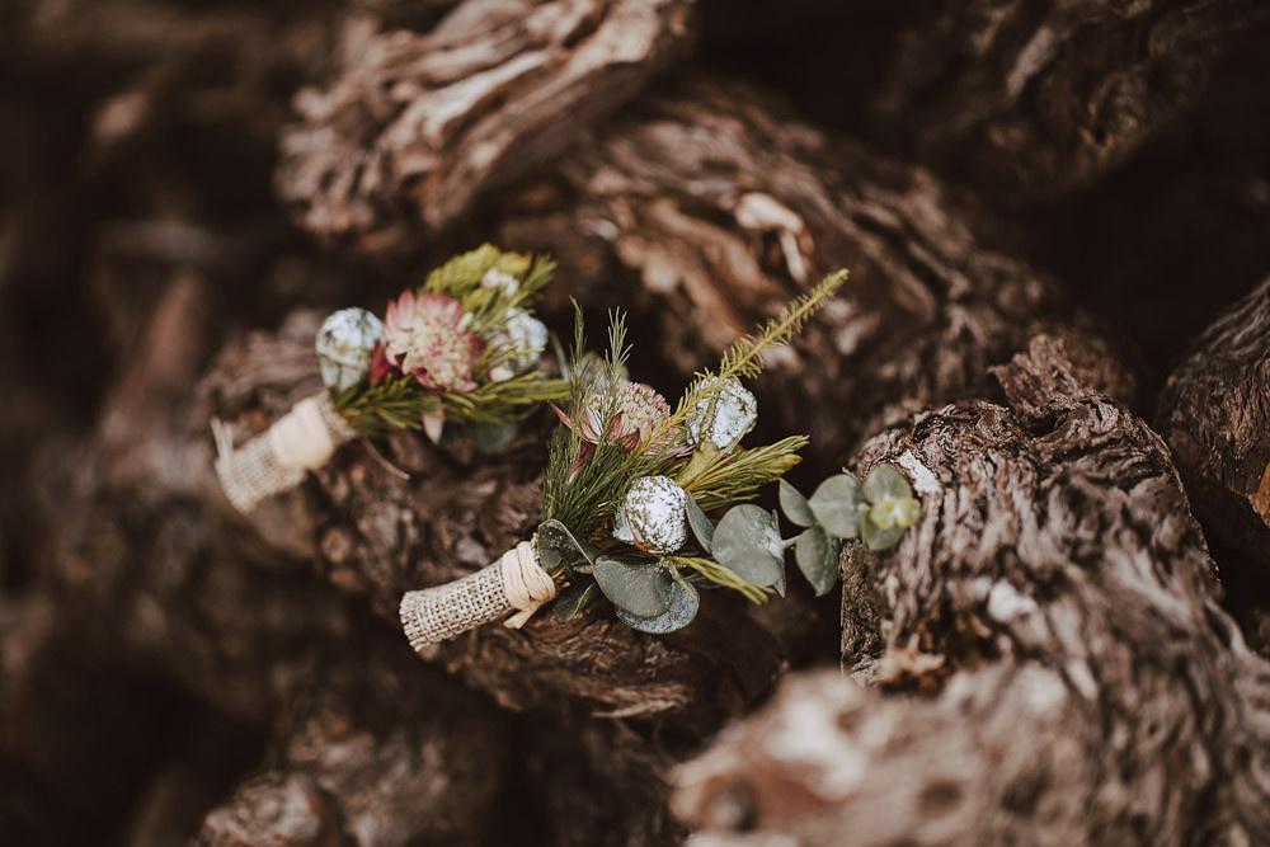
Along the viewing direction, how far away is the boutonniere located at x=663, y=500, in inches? 8.7 inches
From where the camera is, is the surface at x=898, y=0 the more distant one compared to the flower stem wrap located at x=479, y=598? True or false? true
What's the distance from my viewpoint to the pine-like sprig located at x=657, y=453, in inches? 9.1 inches
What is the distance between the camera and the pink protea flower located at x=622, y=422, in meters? 0.231 meters
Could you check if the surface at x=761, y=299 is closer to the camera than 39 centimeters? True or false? true
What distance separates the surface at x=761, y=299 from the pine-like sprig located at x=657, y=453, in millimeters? 71 millimeters
